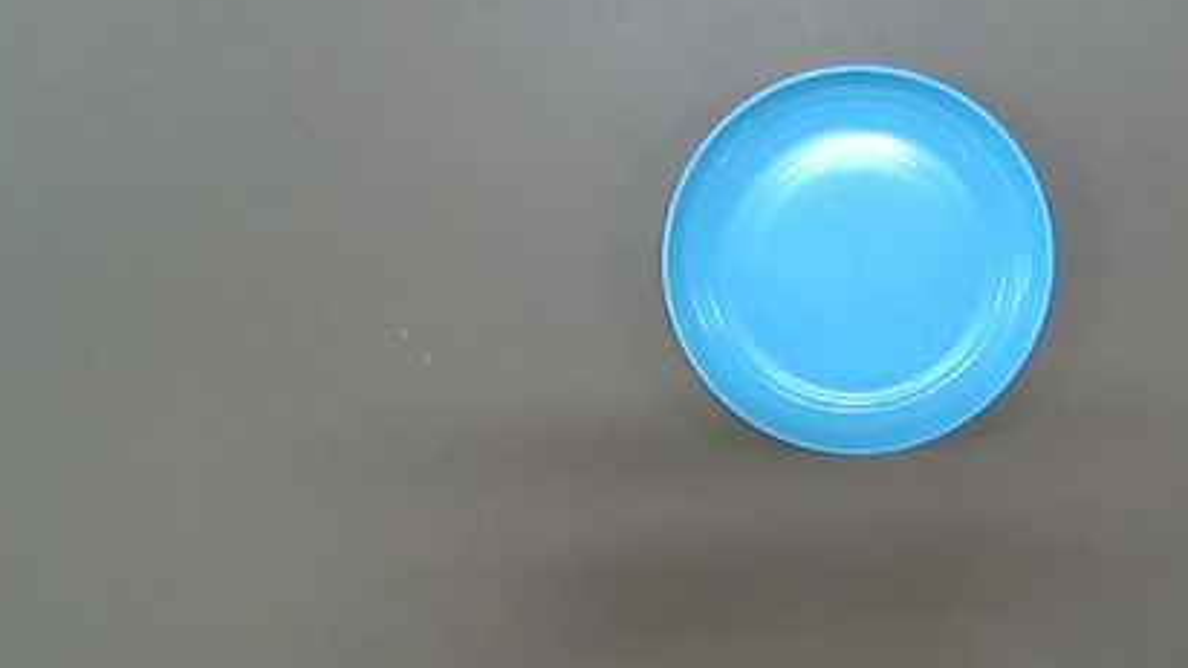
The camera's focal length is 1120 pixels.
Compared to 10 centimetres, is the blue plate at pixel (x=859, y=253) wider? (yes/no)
yes
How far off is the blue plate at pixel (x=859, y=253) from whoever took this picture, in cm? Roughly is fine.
58
